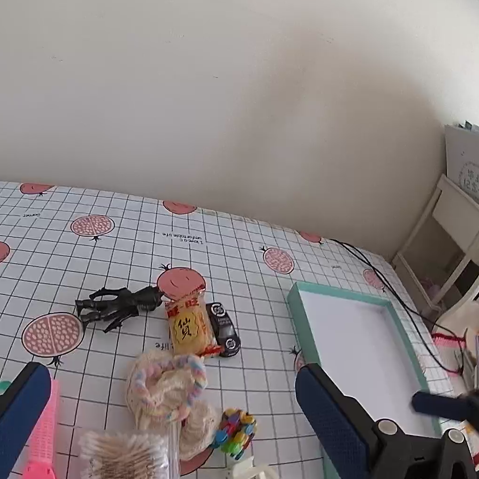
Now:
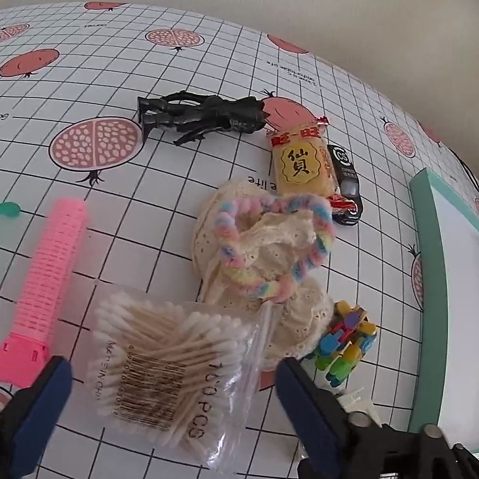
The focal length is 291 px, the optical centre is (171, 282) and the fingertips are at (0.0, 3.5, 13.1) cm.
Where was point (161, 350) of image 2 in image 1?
[119, 457]
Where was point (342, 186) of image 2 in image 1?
[220, 333]
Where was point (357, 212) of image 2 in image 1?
[235, 346]
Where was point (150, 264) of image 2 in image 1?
[103, 412]
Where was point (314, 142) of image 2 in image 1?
[194, 310]
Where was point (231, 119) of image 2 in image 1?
[138, 305]
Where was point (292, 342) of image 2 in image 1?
[196, 440]
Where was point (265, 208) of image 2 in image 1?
[164, 369]
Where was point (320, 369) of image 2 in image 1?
[225, 452]
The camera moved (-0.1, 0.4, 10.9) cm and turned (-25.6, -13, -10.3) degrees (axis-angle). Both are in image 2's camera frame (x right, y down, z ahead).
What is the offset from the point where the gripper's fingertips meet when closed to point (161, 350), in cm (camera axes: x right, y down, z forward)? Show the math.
Match in image 1: (119, 457)
Lens distortion: too large to triangulate
Depth by eye ~ 12.3 cm
Right of the camera = (x - centre x) * depth / focal length = (161 - 171) * 12.3 / 291 = -0.4 cm
Down from the camera = (y - centre y) * depth / focal length = (350 - 282) * 12.3 / 291 = 2.9 cm
From the fingertips = (right, down, depth) - fingertips = (-0.4, 2.9, 12.3) - (0.0, 3.5, 13.1) = (-0.4, -0.6, -0.8) cm
If I closed now, would that point be between the fingertips? yes
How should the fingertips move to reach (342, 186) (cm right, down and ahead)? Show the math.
Match in image 1: (220, 333)
Lens distortion: too large to triangulate
Depth by eye ~ 17.7 cm
Right of the camera ~ 12.5 cm
Down from the camera ~ -7.0 cm
From the fingertips = (right, down, depth) - fingertips = (12.5, -7.0, 17.7) - (0.0, 3.5, 13.1) = (12.5, -10.5, 4.6) cm
If I closed now, would that point be between the fingertips? no
